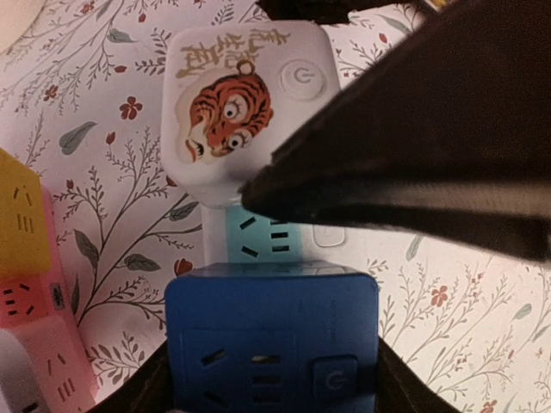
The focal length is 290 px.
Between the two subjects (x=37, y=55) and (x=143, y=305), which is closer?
(x=143, y=305)

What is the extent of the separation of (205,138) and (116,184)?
117 mm

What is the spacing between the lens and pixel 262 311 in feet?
0.235

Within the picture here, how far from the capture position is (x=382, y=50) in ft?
0.616

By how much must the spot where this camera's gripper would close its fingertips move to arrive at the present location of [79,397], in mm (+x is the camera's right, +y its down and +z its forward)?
(-99, 47, 10)

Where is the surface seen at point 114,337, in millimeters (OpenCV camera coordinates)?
(-98, 83, 150)

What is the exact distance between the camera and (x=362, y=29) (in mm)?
190

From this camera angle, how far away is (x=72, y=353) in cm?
11.9

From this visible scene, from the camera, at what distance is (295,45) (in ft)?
0.274

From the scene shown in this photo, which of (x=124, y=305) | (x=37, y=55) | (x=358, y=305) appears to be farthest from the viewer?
(x=37, y=55)

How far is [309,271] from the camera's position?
0.267 feet

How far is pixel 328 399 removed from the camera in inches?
2.65

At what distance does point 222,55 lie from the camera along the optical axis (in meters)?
0.083

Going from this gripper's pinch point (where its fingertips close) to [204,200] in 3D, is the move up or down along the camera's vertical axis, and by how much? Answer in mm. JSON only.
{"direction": "up", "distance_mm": 53}

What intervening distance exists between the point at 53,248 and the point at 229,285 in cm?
14.7

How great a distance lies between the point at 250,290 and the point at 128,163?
0.441ft

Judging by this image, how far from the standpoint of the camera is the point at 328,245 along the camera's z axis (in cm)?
12.9

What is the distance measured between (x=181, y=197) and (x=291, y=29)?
0.113m

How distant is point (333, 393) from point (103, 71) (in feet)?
0.757

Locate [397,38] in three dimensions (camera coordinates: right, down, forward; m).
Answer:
(0.097, -0.128, 0.190)

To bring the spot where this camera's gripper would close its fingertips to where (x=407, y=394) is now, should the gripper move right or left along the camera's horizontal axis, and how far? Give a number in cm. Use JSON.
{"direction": "right", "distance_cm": 3.5}

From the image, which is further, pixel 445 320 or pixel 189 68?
pixel 445 320

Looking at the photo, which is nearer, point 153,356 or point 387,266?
point 153,356

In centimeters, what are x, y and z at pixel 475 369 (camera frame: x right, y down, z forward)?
(14.8, 12.2, 15.5)

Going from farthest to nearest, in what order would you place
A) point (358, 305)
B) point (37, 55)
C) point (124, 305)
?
point (37, 55), point (124, 305), point (358, 305)

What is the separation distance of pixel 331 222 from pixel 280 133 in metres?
0.029

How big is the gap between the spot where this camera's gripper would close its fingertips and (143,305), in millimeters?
98
